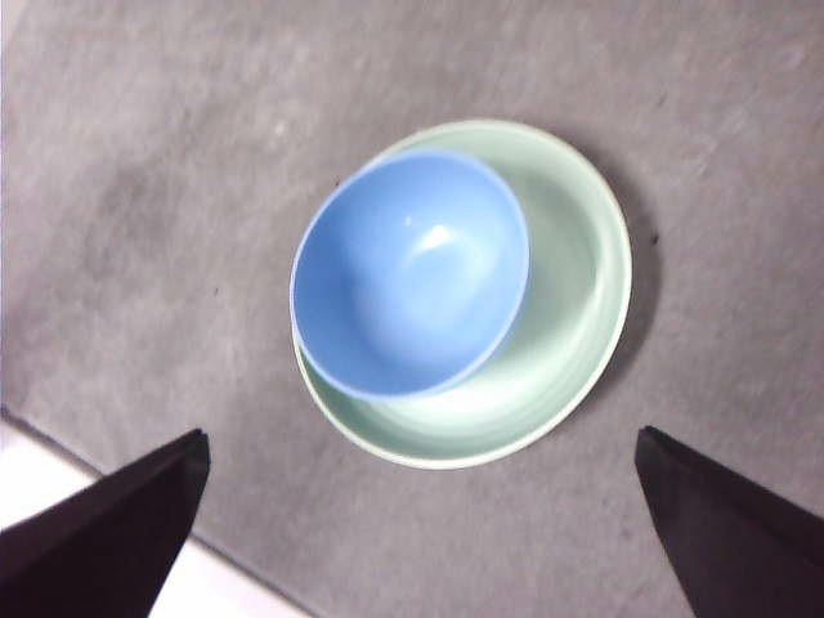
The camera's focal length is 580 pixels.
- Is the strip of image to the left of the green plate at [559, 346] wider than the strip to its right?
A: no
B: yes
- B
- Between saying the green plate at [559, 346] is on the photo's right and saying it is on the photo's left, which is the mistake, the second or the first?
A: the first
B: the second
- B
